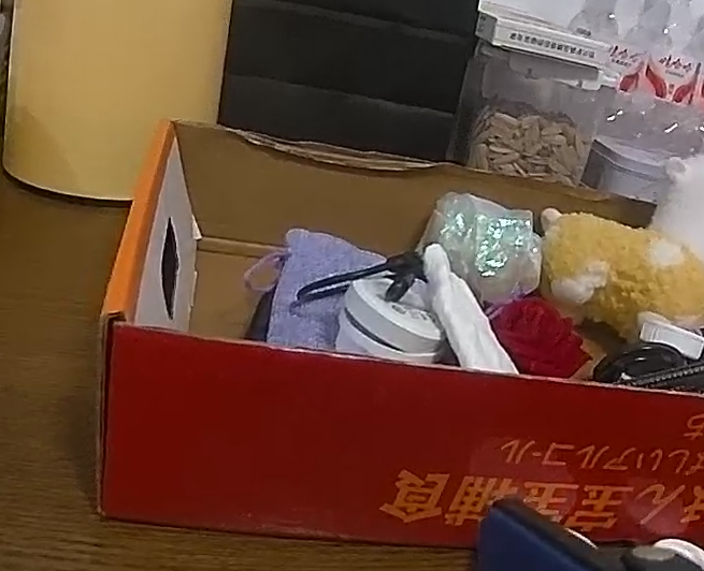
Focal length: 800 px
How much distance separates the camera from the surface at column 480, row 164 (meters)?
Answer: 0.645 m
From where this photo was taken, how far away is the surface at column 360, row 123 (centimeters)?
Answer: 62.2 cm
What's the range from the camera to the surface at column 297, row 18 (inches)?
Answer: 23.1 in
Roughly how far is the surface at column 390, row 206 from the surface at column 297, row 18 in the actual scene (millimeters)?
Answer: 222 mm
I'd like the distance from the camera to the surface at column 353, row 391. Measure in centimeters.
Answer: 21.8 cm
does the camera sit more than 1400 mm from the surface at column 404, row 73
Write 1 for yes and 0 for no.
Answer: 0
